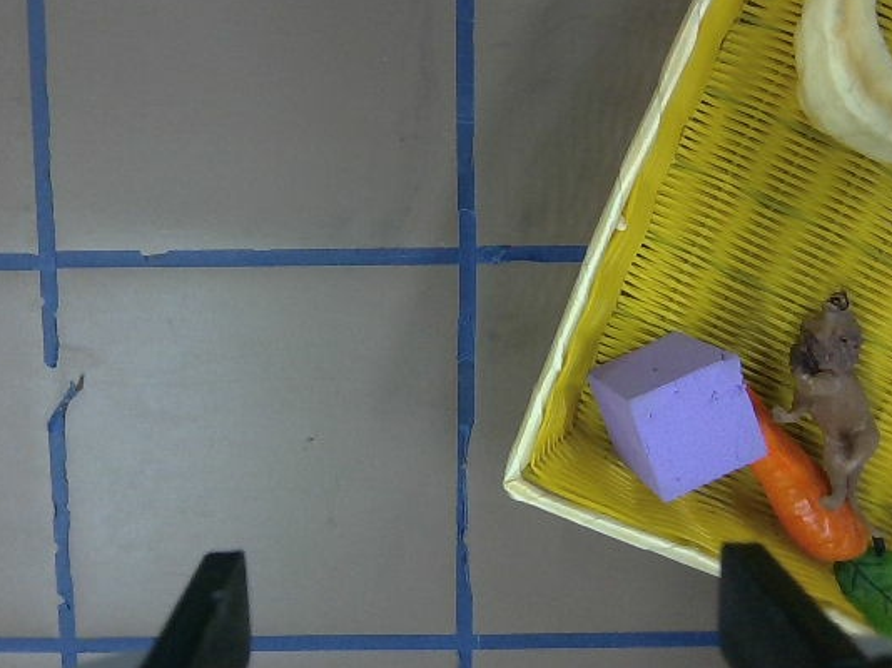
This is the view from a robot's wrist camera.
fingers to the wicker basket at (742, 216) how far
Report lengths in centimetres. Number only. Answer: 34.5
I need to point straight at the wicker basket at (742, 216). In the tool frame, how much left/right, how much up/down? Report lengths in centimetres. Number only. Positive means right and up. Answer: (16.9, 6.8)
